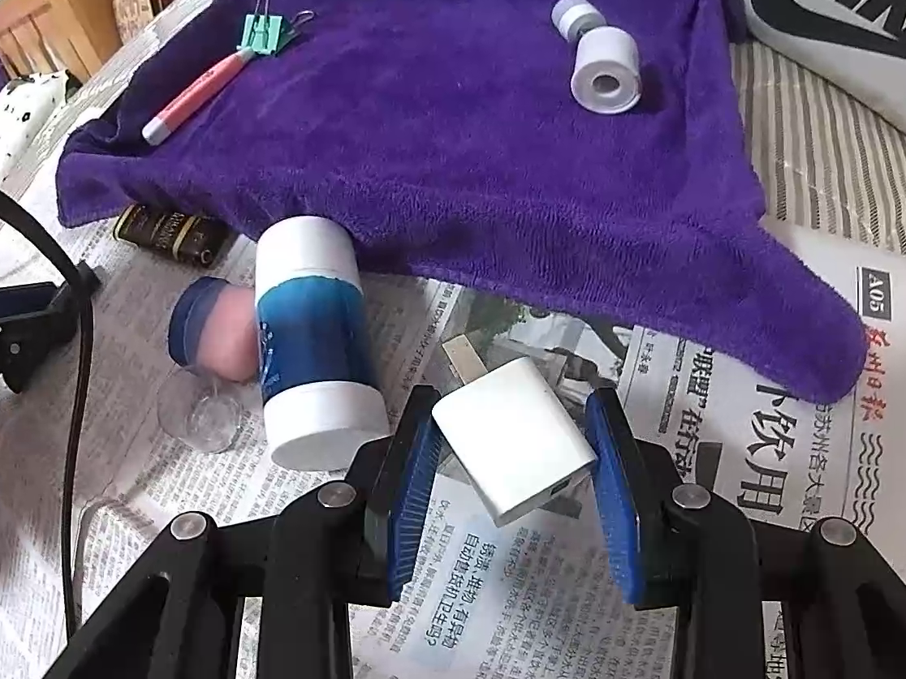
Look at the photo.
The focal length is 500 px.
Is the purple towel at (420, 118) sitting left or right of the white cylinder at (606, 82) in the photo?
Left.

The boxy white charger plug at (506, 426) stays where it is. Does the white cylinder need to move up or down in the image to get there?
Down.

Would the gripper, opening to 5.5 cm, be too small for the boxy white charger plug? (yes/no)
No.

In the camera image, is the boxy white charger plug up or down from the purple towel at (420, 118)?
Down.

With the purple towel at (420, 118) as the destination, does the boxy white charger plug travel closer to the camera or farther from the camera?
Farther.

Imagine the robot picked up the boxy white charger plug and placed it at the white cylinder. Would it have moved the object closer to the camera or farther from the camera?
Farther.

